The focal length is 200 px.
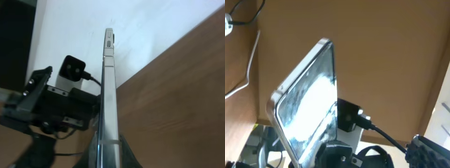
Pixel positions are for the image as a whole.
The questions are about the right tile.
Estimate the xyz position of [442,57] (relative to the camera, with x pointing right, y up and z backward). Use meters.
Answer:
(0.423, 0.110, -0.848)

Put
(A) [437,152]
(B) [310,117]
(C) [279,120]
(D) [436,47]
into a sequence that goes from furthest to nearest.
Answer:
(D) [436,47], (B) [310,117], (C) [279,120], (A) [437,152]

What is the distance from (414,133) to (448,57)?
386mm

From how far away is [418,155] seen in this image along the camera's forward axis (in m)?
0.098

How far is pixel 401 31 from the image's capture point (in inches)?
31.70

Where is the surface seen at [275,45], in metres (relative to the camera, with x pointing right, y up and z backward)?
(-0.263, 0.164, -0.825)

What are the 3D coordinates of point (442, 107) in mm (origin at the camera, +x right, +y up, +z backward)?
(1443, -316, -2932)

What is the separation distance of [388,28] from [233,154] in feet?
2.415

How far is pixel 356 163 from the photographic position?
272mm

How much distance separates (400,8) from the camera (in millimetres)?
769

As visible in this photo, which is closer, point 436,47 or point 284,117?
point 284,117

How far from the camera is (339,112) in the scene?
30.7cm

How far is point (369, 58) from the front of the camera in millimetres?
848

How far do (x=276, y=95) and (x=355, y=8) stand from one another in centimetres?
72.2

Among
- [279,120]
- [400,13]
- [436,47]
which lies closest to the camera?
[279,120]

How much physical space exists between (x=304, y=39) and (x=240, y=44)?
26.6cm

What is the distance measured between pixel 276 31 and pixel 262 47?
0.095 meters

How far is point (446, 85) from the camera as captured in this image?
2803 mm

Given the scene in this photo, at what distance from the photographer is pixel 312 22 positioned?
78.6cm

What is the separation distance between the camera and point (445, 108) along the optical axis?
115.40 inches

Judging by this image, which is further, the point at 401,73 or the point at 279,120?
the point at 401,73

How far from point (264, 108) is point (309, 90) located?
2.873 feet

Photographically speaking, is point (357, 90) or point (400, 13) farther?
point (357, 90)
